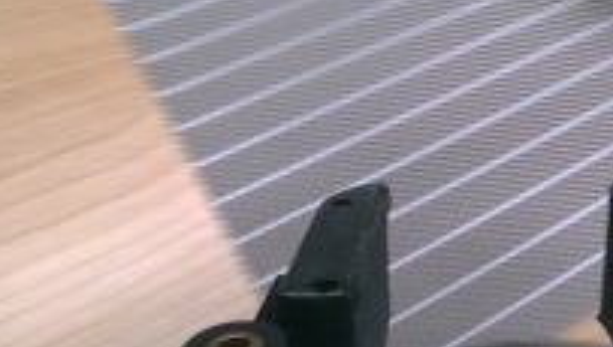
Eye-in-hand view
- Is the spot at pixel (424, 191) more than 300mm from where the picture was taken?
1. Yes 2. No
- 2. No
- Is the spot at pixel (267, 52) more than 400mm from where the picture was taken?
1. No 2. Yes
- 1. No
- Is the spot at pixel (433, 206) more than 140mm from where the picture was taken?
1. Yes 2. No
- 1. Yes
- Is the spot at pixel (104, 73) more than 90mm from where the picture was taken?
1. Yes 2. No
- 1. Yes
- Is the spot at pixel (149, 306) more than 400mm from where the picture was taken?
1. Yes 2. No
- 2. No
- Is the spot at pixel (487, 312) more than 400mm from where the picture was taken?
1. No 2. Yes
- 1. No
